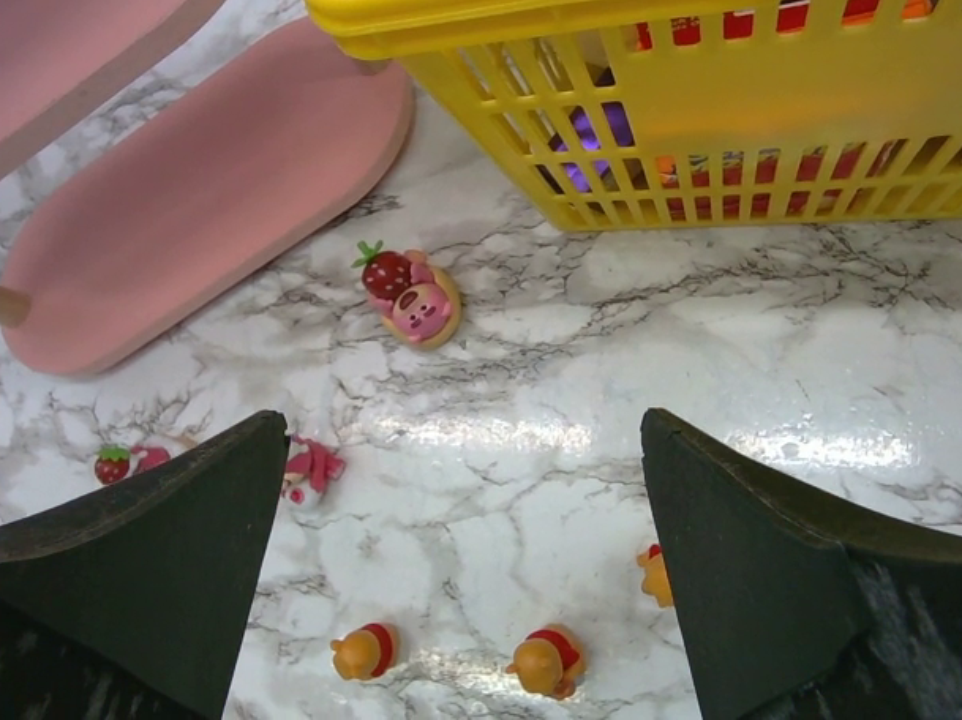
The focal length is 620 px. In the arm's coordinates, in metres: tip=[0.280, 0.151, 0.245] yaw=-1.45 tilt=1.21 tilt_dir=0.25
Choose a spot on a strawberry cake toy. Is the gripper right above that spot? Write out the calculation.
Strawberry cake toy: at (416, 300)
Where the gripper would land: (604, 495)
Offset right in the image ≈ -0.102 m
Offset up in the image ≈ 0.118 m
Image right, in the arm's axes = (cos(yaw), sin(yaw)) = (cos(-1.45), sin(-1.45)) = (0.121, -0.993)
Image up, in the arm's axes = (-sin(yaw), cos(yaw)) = (0.993, 0.121)
Move = offset right × image right + offset up × image up = -0.102 × (0.121, -0.993) + 0.118 × (0.993, 0.121) = (0.105, 0.116) m
Target = tip + move = (0.280, 0.151) + (0.105, 0.116) = (0.385, 0.267) m
Length of the move = √(0.105² + 0.116²) = 0.156 m
Lined up (within 0.02 m)? 0.156 ≥ 0.02, so no
